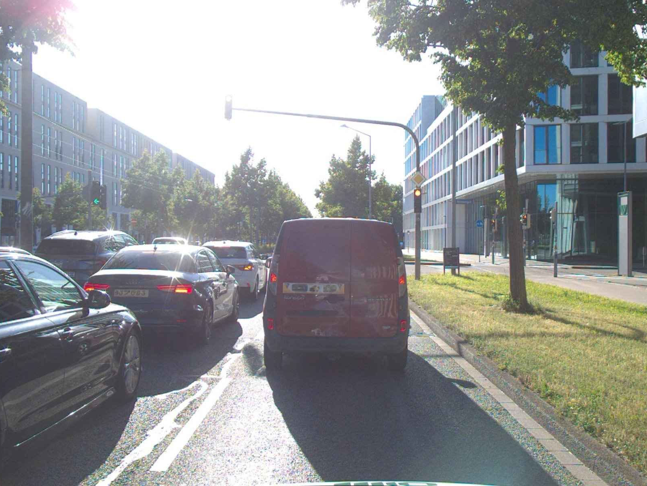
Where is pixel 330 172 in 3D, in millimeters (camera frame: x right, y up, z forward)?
(801, 7153, 69355)

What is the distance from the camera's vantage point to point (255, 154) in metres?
69.8

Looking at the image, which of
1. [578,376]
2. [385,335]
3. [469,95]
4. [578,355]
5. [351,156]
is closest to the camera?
[578,376]

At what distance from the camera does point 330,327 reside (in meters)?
7.48

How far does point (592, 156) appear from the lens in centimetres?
4824

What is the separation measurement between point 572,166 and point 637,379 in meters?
44.6

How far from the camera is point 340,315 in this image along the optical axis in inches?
295

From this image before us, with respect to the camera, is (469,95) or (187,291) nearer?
(187,291)

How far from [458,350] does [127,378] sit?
5181 millimetres

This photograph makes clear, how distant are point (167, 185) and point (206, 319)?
228ft

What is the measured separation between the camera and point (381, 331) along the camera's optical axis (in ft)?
24.6

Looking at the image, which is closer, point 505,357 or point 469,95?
point 505,357

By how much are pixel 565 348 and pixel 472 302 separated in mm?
6052

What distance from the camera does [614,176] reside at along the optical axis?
170 ft

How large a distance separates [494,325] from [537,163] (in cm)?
4150

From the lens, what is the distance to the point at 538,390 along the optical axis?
6.33 m

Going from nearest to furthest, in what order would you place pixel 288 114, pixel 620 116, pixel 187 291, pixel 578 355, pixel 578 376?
pixel 578 376, pixel 578 355, pixel 187 291, pixel 288 114, pixel 620 116

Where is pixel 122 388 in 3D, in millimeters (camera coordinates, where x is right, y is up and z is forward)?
(-1839, -1266, 6063)

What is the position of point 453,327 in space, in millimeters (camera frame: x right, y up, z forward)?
(2178, -1355, 10895)

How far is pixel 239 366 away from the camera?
8.00 meters

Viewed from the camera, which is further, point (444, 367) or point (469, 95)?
point (469, 95)

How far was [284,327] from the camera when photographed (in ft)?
24.6

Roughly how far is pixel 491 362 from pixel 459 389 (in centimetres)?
116
